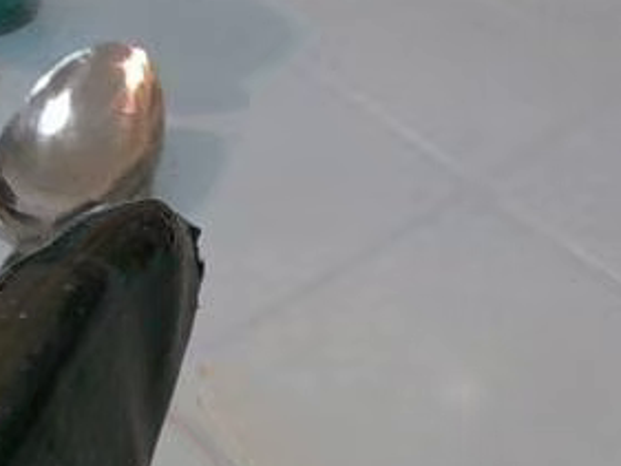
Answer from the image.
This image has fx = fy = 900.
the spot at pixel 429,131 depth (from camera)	276 millimetres.
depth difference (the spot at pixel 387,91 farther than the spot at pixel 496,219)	54 millimetres.
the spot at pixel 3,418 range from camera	63 millimetres.
